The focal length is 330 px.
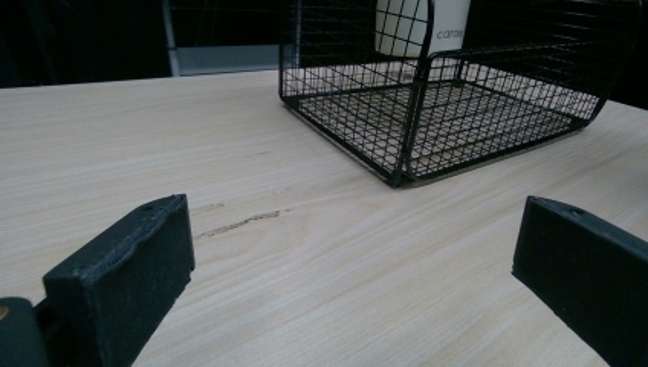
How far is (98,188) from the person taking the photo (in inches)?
9.22

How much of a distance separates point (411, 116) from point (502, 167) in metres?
0.13

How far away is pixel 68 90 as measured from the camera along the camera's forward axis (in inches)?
15.71

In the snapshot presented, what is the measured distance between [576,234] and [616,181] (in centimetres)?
30.4

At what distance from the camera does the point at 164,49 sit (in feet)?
6.00

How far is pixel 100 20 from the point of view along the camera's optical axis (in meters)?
1.59

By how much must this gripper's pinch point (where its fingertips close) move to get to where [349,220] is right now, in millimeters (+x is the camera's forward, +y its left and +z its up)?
(109, -7, -17)

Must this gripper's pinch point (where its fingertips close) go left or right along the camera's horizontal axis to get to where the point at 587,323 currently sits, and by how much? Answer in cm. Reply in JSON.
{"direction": "right", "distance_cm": 4.5}

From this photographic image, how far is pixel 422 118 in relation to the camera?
0.39m

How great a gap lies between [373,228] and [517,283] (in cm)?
8.6

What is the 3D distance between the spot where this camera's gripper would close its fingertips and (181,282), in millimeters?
58

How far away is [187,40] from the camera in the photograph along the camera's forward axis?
1.89m

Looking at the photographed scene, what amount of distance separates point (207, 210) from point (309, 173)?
0.282ft

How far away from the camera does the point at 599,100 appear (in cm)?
39.1

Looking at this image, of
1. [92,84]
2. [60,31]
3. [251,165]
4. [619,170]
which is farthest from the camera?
[60,31]

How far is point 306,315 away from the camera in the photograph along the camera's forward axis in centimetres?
15.8

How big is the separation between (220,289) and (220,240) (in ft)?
0.12

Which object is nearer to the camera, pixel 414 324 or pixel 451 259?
pixel 414 324

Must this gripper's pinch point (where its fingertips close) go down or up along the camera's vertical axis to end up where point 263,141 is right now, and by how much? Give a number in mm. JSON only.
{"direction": "up", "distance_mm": 48}

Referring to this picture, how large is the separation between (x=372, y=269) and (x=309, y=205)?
69mm

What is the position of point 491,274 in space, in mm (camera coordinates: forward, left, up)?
(188, -95, -52)

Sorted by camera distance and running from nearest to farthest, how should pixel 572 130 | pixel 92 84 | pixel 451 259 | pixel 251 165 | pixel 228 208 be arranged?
1. pixel 451 259
2. pixel 228 208
3. pixel 251 165
4. pixel 572 130
5. pixel 92 84

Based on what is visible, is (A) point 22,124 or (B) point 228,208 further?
(A) point 22,124

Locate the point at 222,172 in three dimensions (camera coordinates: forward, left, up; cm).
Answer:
(26.5, 8.1, 0.9)

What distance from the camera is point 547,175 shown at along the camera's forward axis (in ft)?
0.96

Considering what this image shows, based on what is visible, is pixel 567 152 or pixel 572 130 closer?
pixel 567 152

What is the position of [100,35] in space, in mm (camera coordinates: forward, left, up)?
(1614, 1100, 726)
